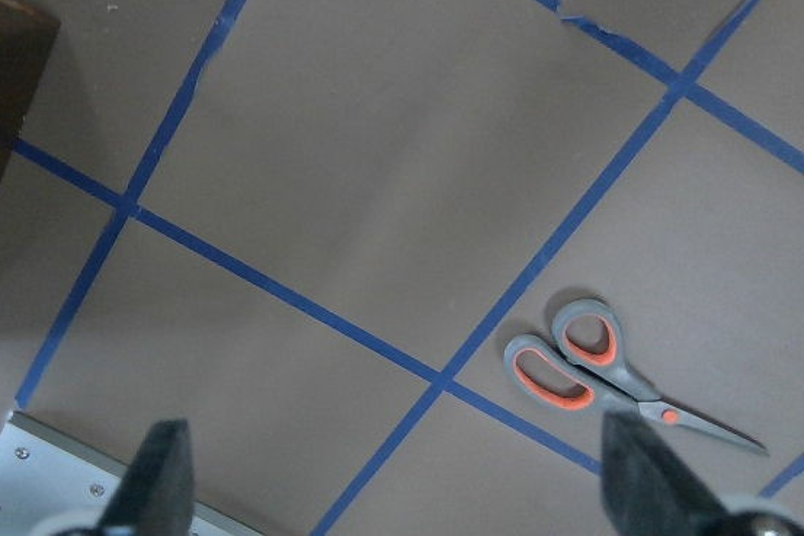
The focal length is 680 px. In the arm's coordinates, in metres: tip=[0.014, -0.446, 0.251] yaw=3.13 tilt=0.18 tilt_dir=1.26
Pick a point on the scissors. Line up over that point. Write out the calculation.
Scissors: at (608, 379)
Spot straight below the gripper: (386, 166)
Error right in the image ≈ 0.144 m
Error up in the image ≈ -0.147 m
Image right, in the arm's axes = (cos(yaw), sin(yaw)) = (cos(3.13), sin(3.13)) = (-1.000, 0.012)
Image up, in the arm's axes = (-sin(yaw), cos(yaw)) = (-0.012, -1.000)
Move = error right × image right + error up × image up = 0.144 × (-1.000, 0.012) + (-0.147) × (-0.012, -1.000) = (-0.142, 0.149) m
Goal = tip + move = (0.014, -0.446) + (-0.142, 0.149) = (-0.128, -0.297) m
Length of the move = √((-0.142)² + 0.149²) = 0.206 m
Lined up before moving (within 0.02 m)? 0.206 ≥ 0.02, so no
